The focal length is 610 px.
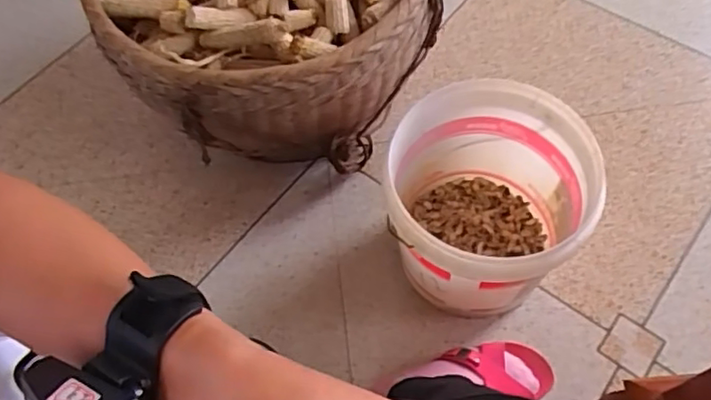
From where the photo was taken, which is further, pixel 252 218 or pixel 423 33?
pixel 252 218

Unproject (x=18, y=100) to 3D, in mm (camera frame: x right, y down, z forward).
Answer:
(-650, -193, 1173)

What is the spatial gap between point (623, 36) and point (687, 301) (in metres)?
0.525

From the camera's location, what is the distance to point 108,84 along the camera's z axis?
1159 millimetres

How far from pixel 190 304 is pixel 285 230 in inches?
26.97

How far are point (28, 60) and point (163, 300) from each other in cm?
115.0

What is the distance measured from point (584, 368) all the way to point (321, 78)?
0.544 m

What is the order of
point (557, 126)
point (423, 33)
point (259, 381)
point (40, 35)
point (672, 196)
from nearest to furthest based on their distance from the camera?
point (259, 381)
point (557, 126)
point (423, 33)
point (672, 196)
point (40, 35)

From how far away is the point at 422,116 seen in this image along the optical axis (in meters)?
0.802

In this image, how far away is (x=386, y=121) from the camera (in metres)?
1.058

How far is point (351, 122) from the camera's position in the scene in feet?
2.986

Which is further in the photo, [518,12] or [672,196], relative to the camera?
[518,12]

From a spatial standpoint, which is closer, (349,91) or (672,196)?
(349,91)

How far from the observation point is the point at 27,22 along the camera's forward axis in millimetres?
1277

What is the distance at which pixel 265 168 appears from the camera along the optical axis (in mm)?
1046

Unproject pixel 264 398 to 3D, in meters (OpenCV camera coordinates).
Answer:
(-0.038, 0.084, 0.256)

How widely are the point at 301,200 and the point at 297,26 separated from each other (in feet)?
0.949

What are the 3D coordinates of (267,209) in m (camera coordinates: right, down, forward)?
(-0.145, 0.015, 1.009)

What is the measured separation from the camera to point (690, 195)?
97.8cm

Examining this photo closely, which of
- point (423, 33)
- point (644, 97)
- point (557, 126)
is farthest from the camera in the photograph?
point (644, 97)

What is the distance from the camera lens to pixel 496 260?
67.4 cm

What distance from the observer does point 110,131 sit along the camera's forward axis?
1.102 metres

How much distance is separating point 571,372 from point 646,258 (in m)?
0.223
